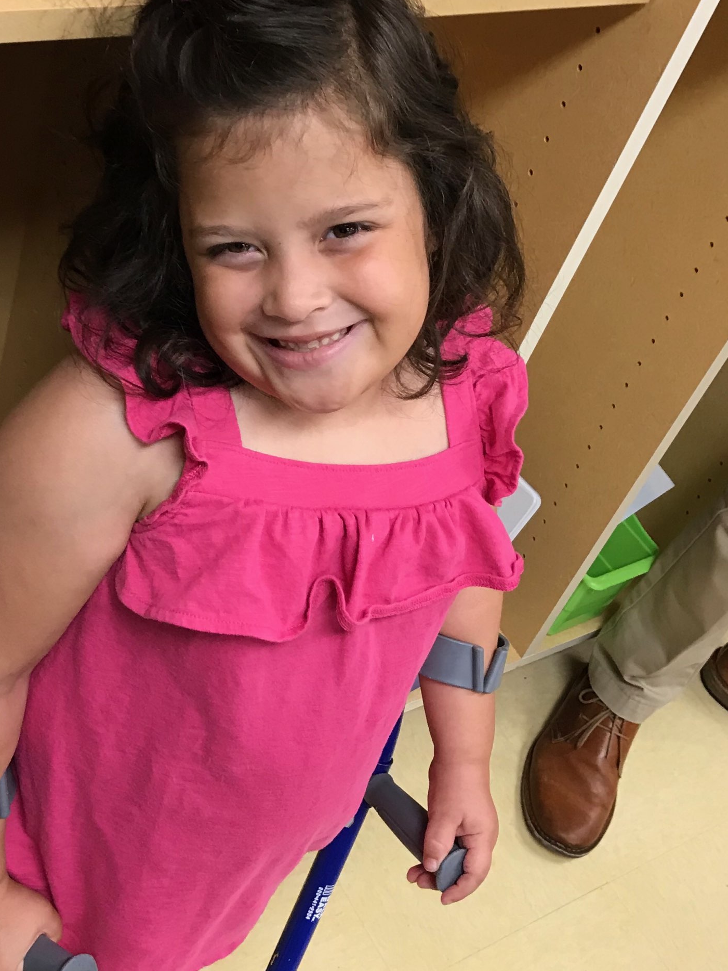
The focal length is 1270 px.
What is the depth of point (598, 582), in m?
1.94
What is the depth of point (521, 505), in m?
1.39
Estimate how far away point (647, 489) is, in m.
1.72
